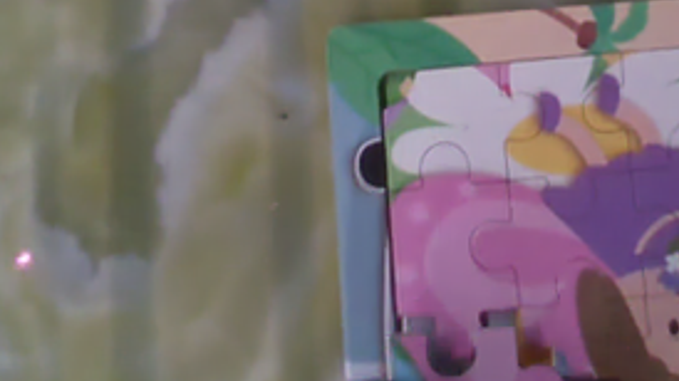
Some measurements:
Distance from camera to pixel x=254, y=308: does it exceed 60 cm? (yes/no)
No.
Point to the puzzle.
x=652, y=261
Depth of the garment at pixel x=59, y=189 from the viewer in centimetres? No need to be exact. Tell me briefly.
I don't see the garment anywhere in the frame.
